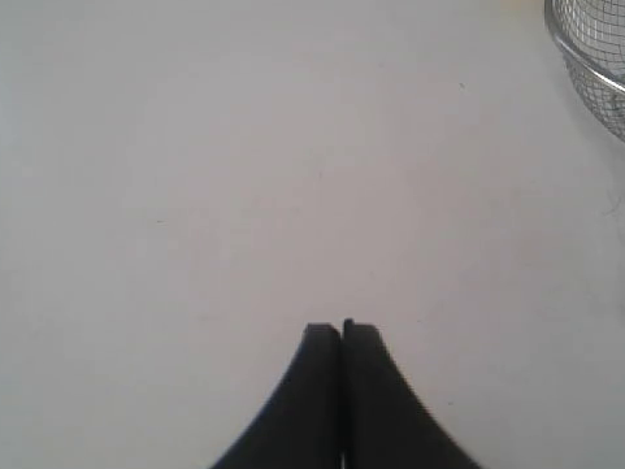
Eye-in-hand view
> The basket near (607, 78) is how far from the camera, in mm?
294 mm
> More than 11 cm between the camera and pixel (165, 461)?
Yep
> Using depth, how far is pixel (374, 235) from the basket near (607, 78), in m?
0.131 m
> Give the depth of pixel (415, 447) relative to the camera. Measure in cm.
7.8 cm
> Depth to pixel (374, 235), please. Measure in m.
0.305 m
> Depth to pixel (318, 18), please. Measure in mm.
460 mm
